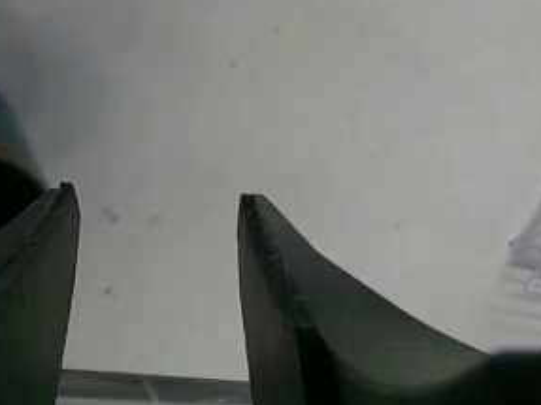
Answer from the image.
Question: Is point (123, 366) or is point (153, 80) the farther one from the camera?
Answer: point (123, 366)

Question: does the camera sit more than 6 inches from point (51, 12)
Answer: yep

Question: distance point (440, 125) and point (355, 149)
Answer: 2.0 inches

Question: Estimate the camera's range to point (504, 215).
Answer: 17.8 inches

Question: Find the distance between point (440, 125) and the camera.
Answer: 15.3 inches

